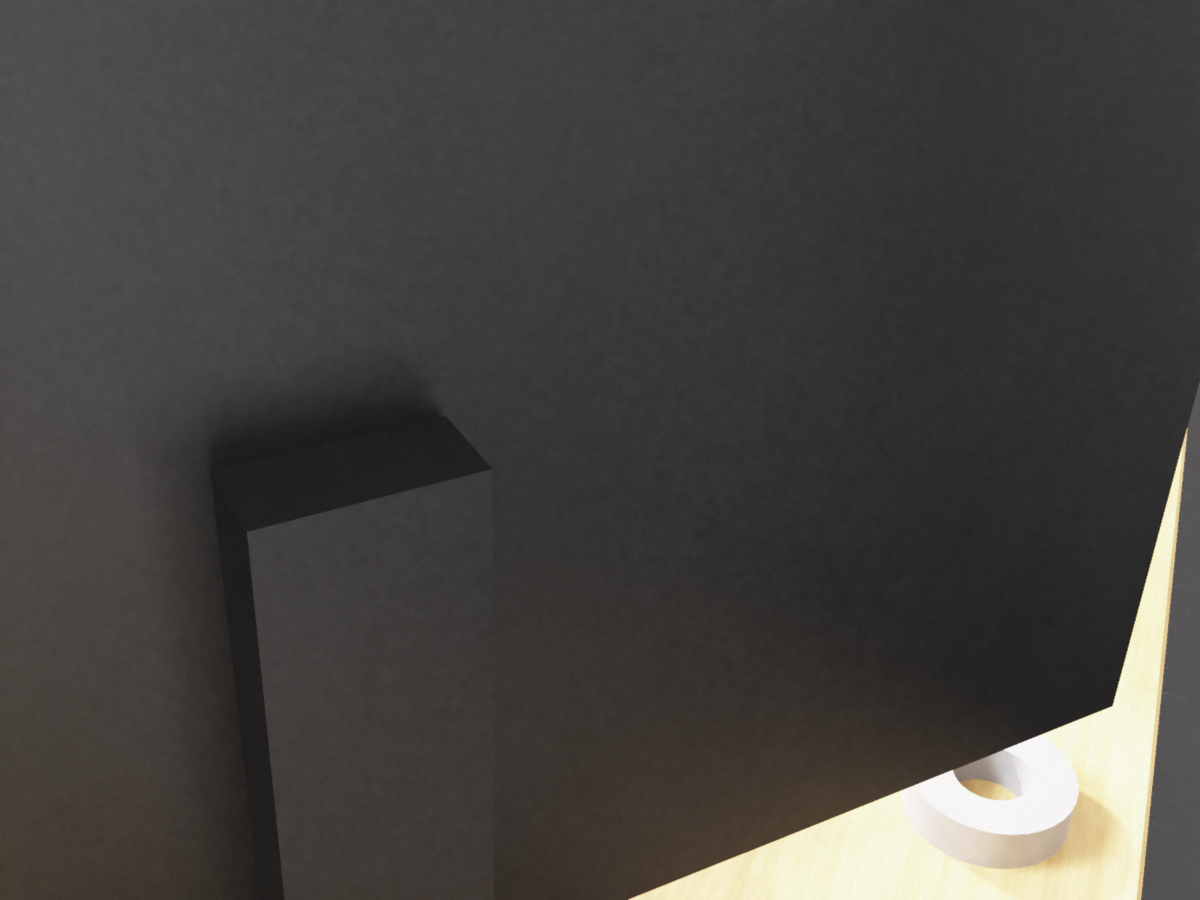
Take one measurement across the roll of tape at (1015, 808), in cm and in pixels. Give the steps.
Physical size ≈ 6.6 cm
Opposite edges: (929, 843), (1077, 784)
Apparent size = √((1077 − 929)² + (843 − 784)²) = 159 px
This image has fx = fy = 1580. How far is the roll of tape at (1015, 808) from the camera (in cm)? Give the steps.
Depth = focal length × physical size / apparent size = 1580 × 6.6 / 159 = 65.6 cm
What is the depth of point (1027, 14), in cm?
39.2
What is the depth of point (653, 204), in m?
0.364
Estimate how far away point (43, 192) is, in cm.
29.5
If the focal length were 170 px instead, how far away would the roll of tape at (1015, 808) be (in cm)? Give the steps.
Depth = focal length × physical size / apparent size = 170 × 6.6 / 159 = 7.1 cm
